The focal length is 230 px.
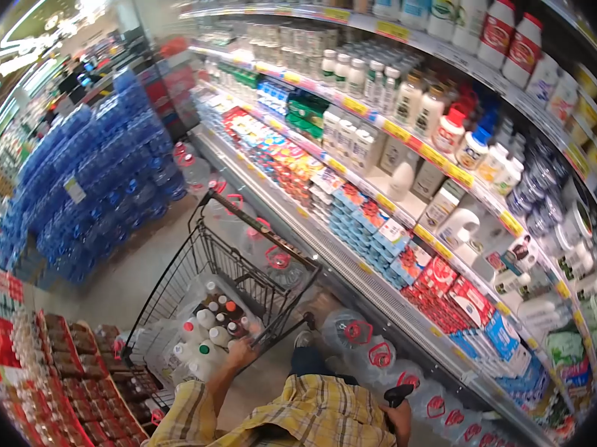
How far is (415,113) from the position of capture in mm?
529

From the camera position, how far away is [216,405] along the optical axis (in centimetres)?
37.6

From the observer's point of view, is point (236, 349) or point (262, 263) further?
point (262, 263)

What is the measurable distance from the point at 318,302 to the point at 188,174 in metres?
1.317

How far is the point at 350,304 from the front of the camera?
1212 mm

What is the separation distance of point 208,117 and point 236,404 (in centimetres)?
181.8

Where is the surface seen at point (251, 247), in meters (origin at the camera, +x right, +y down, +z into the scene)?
(-0.246, 0.128, 1.193)

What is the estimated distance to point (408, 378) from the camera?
816mm

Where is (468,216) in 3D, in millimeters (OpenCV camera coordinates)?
(529, -18, 569)

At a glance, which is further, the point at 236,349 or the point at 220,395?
the point at 236,349

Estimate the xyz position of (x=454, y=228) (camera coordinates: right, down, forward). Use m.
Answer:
(0.538, 0.022, 0.659)

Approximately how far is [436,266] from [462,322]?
303mm

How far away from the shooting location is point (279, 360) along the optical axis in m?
1.175

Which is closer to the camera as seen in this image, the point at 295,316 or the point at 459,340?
the point at 459,340

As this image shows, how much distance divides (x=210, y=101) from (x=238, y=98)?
210 mm

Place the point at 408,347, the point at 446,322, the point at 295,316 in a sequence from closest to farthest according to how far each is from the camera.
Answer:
the point at 446,322
the point at 408,347
the point at 295,316

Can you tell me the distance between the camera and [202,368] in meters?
0.678

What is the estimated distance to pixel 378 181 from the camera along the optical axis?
87.1 cm

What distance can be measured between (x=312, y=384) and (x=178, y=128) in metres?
2.163

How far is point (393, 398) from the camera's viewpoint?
451mm

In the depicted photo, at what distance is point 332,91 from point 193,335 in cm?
103.7

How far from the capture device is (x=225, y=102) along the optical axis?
1243 millimetres

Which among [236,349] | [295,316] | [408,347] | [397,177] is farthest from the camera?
[295,316]
